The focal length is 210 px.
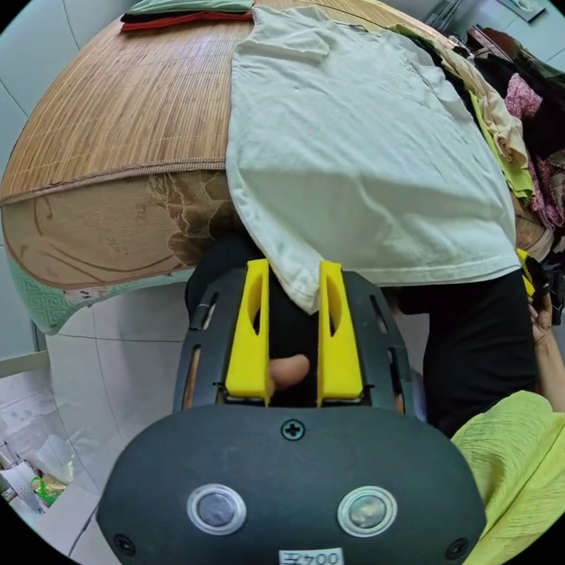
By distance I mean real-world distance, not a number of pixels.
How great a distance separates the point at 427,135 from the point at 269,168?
0.310m

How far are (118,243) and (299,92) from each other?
0.329 metres

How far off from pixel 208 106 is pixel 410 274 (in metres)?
0.364

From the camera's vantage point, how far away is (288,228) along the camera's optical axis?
0.229m

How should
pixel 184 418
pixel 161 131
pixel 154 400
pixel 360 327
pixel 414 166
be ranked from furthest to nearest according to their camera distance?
pixel 154 400
pixel 414 166
pixel 161 131
pixel 360 327
pixel 184 418

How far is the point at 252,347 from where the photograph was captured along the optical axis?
0.250 feet

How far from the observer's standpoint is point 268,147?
0.202 meters

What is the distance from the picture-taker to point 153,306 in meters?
0.767

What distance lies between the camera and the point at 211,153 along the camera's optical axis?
193 millimetres

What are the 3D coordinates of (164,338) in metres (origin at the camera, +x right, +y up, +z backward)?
(-0.477, -0.230, -0.760)

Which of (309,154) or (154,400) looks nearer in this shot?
(309,154)

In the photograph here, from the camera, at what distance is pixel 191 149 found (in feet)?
0.621

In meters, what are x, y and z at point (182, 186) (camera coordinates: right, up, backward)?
(-0.111, 0.102, -0.199)

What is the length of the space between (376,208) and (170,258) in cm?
29.6

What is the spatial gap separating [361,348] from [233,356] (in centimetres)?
4.8

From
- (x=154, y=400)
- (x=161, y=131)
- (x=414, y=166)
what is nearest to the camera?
(x=161, y=131)

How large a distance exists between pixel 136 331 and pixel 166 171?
2.653 ft

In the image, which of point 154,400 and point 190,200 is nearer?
point 190,200

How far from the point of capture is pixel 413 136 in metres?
0.249

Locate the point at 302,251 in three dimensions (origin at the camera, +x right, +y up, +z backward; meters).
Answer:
(0.021, 0.034, -0.223)

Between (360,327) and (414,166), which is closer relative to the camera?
(360,327)

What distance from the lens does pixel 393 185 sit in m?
0.232

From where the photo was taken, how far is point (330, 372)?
69mm
